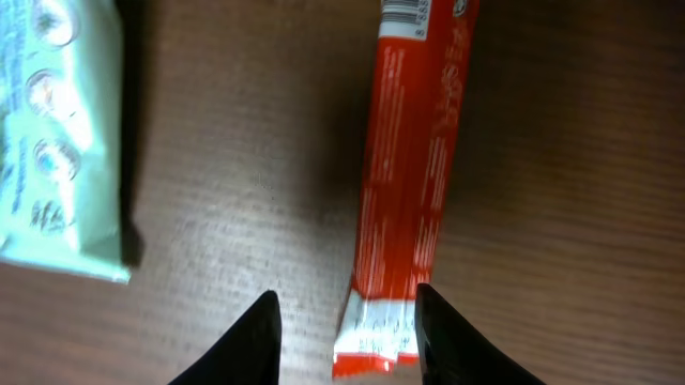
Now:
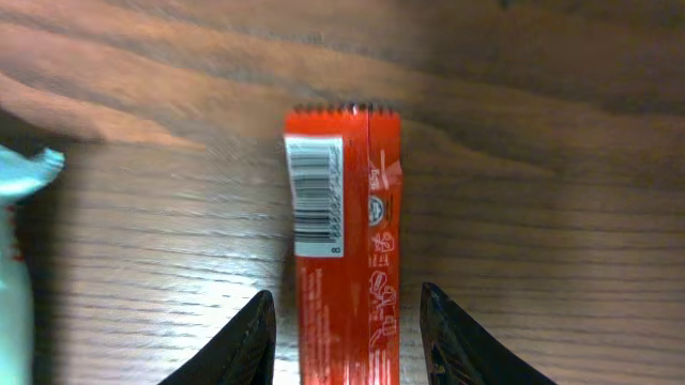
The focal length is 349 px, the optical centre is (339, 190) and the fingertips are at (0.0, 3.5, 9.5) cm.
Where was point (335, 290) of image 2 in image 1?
[412, 73]
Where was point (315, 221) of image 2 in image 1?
[405, 2]
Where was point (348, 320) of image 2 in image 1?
[419, 103]
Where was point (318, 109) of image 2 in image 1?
out of view
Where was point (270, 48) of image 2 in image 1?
out of view
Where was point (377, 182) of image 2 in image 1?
out of view
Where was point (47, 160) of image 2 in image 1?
out of view
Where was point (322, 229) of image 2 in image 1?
[411, 10]
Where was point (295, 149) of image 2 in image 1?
out of view
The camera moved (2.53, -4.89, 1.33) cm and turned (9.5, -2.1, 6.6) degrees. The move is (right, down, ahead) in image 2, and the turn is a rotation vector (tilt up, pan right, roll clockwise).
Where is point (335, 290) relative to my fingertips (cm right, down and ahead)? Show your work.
Same point in image 1: (412, 73)
Lens distortion: small
Corrected for the turn = (412, 73) rotated by (-9.5, 2.1, -6.6) degrees = (412, 126)
Shift in y = 126 − 290 = -164 px
Pixels from centre = 126 − 190 = -64 px
Depth = (focal length × move down − pixels from centre × move ahead) / shift = (349 × (-4.89) − (-64) × 1.33) / (-164) = (-1706.61 − (-85.12)) / (-164) = -1621.49 / (-164) = 9.9 cm
Right of the camera = (x − centre x) × depth / focal length = (335 − 339) × 9.9 / 349 = -0.1 cm
Down from the camera = (y − centre y) × depth / focal length = (290 − 190) × 9.9 / 349 = 2.8 cm
Offset = (right, down, depth) − fingertips = (-0.1, 2.8, 9.9) − (0.0, 3.5, 9.5) = (-0.1, -0.7, 0.4) cm
Would the fingertips close on that exact spot? maybe
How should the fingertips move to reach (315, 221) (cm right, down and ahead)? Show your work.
Same point in image 1: (405, 2)
Lens distortion: small
Corrected for the turn = (405, 2) rotated by (-9.5, 2.1, -6.6) degrees = (396, 64)
Shift in y = 64 − 221 = -157 px
Pixels from centre = 64 − 190 = -126 px
Depth = (focal length × move down − pixels from centre × move ahead) / shift = (349 × (-4.89) − (-126) × 1.33) / (-157) = (-1706.61 − (-167.58)) / (-157) = -1539.03 / (-157) = 9.8 cm
Right of the camera = (x − centre x) × depth / focal length = (315 − 339) × 9.8 / 349 = -0.7 cm
Down from the camera = (y − centre y) × depth / focal length = (221 − 190) × 9.8 / 349 = 0.9 cm
Offset = (right, down, depth) − fingertips = (-0.7, 0.9, 9.8) − (0.0, 3.5, 9.5) = (-0.7, -2.6, 0.3) cm
Would the fingertips close on that exact spot? no
